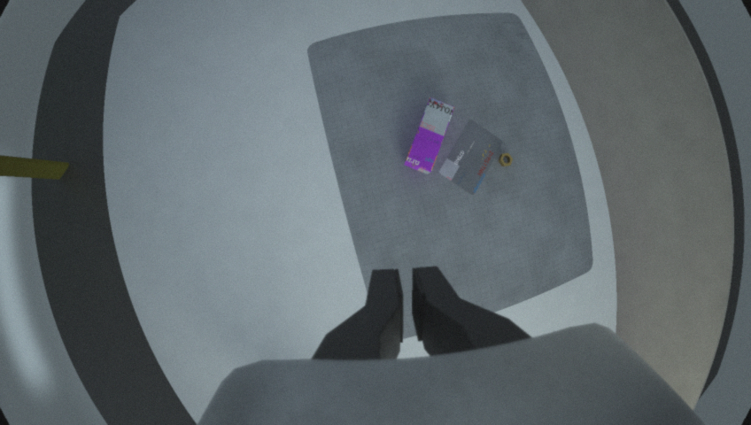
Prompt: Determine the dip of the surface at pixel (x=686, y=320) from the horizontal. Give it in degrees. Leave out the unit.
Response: 90

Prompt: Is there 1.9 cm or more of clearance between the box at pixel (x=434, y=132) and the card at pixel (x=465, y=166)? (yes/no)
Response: No

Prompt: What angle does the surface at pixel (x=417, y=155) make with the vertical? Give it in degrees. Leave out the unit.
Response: 90

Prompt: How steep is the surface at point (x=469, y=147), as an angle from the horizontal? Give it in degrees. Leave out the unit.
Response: 0

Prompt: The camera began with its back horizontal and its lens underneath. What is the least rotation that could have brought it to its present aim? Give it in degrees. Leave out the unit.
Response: 3

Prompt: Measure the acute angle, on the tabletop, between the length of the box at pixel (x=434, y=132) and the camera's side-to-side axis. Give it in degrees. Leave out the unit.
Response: 69

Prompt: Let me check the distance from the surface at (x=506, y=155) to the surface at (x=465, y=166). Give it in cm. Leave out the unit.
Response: 5.8

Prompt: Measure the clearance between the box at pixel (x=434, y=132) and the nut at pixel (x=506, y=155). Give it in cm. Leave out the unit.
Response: 8.2

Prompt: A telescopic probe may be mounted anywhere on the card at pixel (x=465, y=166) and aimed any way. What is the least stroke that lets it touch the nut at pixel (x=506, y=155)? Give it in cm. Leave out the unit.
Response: 0.5

